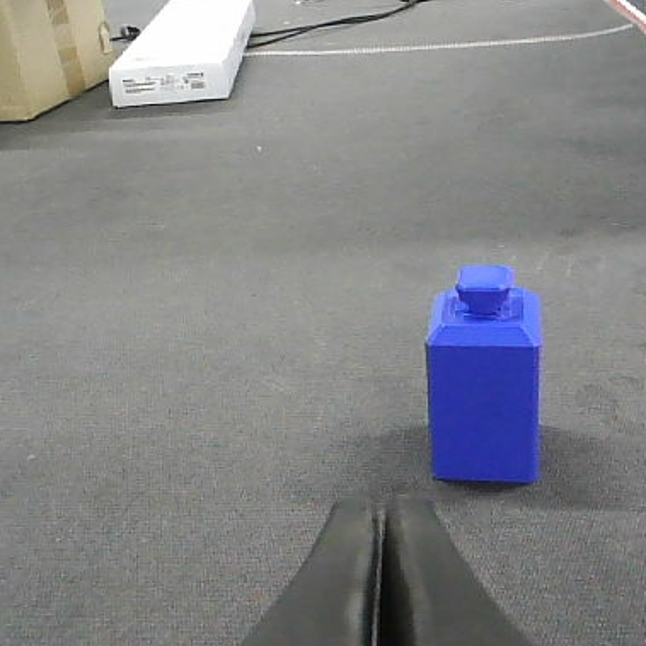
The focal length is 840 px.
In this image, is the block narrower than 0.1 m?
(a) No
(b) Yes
(b)
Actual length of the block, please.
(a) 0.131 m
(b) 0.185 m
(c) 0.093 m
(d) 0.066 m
(c)
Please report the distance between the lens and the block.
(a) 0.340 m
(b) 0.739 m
(a)
